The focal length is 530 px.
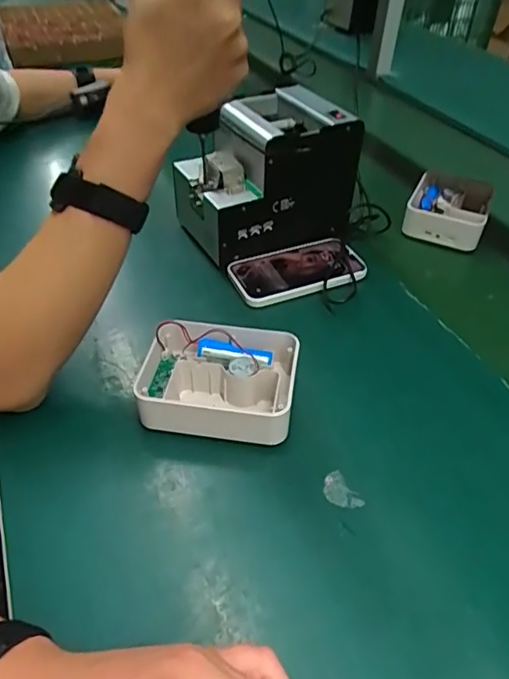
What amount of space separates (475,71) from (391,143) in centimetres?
24.3

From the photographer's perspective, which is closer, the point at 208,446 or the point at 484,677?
the point at 484,677

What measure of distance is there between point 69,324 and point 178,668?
272 mm

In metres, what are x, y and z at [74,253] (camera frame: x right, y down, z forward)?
(-0.135, -0.065, 0.396)

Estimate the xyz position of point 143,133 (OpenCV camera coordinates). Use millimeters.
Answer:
(-82, -151, 388)

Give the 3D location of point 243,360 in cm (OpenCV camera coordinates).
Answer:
(-0.9, 1.8, 45.2)

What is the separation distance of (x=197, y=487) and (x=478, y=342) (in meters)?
0.320

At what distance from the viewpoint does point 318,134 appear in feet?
1.819

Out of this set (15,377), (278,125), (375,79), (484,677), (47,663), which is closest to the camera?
(47,663)

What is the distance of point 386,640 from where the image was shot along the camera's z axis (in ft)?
1.091

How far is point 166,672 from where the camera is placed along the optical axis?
0.228m

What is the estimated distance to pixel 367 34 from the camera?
3.627 feet

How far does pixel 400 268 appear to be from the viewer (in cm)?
63.7

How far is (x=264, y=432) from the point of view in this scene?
418mm

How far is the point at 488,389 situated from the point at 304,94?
412 millimetres

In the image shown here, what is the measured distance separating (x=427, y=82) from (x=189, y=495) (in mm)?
1207

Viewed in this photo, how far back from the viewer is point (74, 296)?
415mm

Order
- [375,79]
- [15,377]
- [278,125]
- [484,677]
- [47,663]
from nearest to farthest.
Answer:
1. [47,663]
2. [484,677]
3. [15,377]
4. [278,125]
5. [375,79]

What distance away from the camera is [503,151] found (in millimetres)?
1410

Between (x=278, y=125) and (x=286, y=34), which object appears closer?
(x=278, y=125)

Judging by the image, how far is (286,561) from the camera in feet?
1.211

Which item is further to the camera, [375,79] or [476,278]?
[375,79]

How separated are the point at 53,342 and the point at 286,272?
0.896 feet
